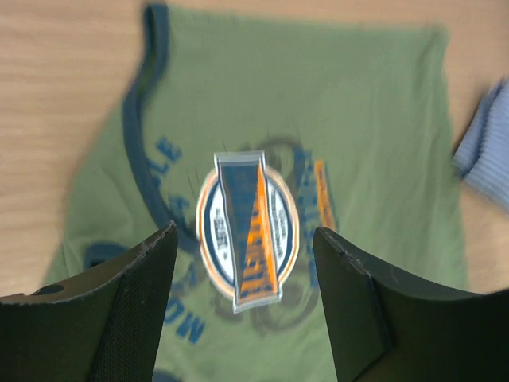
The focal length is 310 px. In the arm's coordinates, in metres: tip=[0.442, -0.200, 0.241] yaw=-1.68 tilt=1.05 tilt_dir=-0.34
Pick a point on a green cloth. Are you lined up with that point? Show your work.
Green cloth: pixel (339, 105)
Where the gripper would land if lowered straight down: (178, 231)
Offset right in the picture ≈ 0.208 m
Offset up in the picture ≈ 0.171 m
Picture right, in the arm's axes = (cos(yaw), sin(yaw)) = (cos(-1.68), sin(-1.68)) = (-0.109, -0.994)
Picture up, in the arm's axes = (-sin(yaw), cos(yaw)) = (0.994, -0.109)
Move = offset right · picture right + offset up · picture up = 0.208 · (-0.109, -0.994) + 0.171 · (0.994, -0.109) = (0.147, -0.225) m
New position = tip + move = (0.442, -0.200) + (0.147, -0.225) = (0.589, -0.425) m
Distance to move = √(0.147² + (-0.225)²) = 0.269 m
Lined up (within 0.02 m)? 0.269 ≥ 0.02, so no
